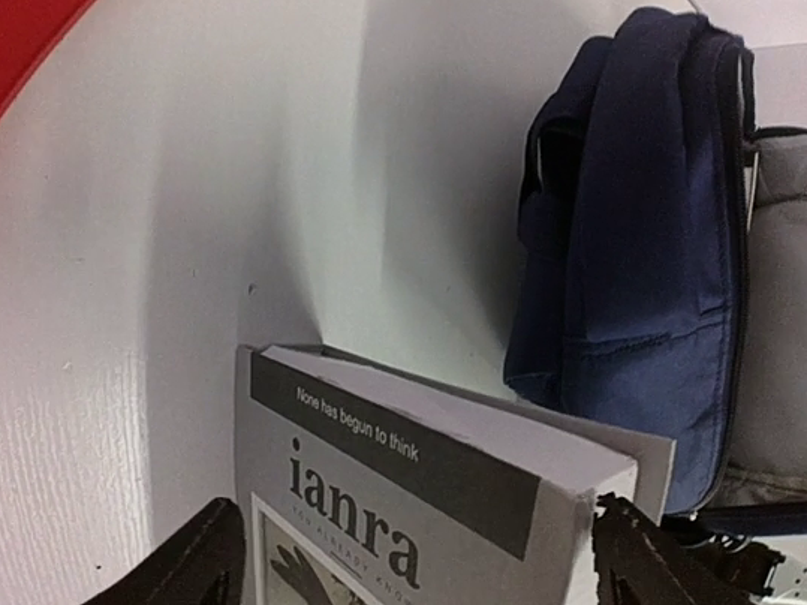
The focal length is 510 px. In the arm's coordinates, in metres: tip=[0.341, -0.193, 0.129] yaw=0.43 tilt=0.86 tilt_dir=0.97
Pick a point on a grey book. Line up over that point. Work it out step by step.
Grey book: pixel (410, 500)
Where the gripper would land: (203, 390)
Error right in the picture: about 0.014 m
Error up in the picture: about -0.008 m
Picture right, in the arm's axes = (cos(yaw), sin(yaw)) = (cos(0.43), sin(0.43)) = (0.909, 0.417)
Picture up, in the arm's axes = (-sin(yaw), cos(yaw)) = (-0.417, 0.909)
Move = error right * picture right + error up * picture up = 0.014 * (0.909, 0.417) + (-0.008) * (-0.417, 0.909) = (0.016, -0.001) m
Goal = tip + move = (0.341, -0.193) + (0.016, -0.001) = (0.357, -0.194) m
Length of the move = sqrt(0.016^2 + (-0.001)^2) = 0.016 m
Lined up before the move (within 0.02 m)? 0.016 < 0.02, so yes
